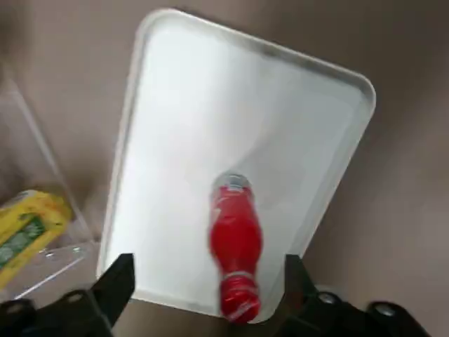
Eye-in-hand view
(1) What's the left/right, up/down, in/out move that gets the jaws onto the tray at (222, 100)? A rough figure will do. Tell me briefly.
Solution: 0 cm right, 11 cm up and 17 cm forward, gripper frame.
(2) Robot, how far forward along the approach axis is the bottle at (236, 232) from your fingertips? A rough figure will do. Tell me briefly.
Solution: Something like 9 cm.
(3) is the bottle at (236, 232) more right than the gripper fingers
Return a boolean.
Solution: true
